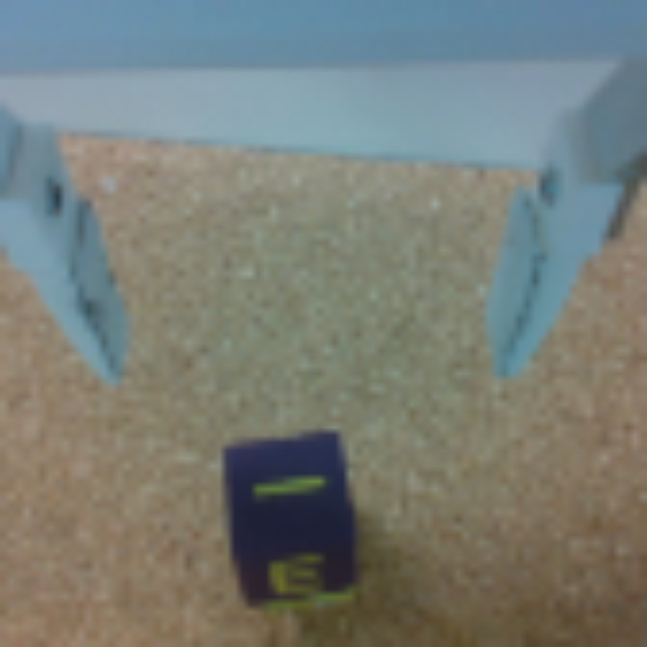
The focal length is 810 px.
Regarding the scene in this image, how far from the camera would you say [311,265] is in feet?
1.25

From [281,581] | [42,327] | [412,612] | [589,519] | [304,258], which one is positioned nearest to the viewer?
[281,581]

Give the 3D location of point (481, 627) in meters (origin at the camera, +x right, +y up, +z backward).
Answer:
(0.050, -0.101, -0.271)

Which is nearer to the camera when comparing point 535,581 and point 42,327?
point 535,581

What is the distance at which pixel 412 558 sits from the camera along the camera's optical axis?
0.29 metres

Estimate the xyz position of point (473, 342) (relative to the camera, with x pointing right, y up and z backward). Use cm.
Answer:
(6.1, -0.8, -34.8)

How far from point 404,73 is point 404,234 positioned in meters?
0.11

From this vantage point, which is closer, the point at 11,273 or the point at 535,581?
the point at 535,581

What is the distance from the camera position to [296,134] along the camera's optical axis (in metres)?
0.44

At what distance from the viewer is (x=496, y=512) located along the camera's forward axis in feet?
0.98

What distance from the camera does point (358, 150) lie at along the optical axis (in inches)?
16.98

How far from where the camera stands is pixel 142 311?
361 mm

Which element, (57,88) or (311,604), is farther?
(57,88)

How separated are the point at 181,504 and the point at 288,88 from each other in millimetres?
248

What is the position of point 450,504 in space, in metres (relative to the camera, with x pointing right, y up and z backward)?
(0.044, -0.067, -0.299)

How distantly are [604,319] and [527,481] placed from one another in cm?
9.1

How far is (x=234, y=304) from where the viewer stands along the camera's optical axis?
0.36 m

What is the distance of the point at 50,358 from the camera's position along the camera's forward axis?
1.132ft

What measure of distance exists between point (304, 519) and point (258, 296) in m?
0.16

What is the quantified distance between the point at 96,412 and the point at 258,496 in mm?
129

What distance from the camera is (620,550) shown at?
288 mm

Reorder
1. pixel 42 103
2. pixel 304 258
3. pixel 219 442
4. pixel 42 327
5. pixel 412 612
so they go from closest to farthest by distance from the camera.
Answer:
pixel 412 612 → pixel 219 442 → pixel 42 327 → pixel 304 258 → pixel 42 103

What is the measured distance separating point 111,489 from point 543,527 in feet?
0.52
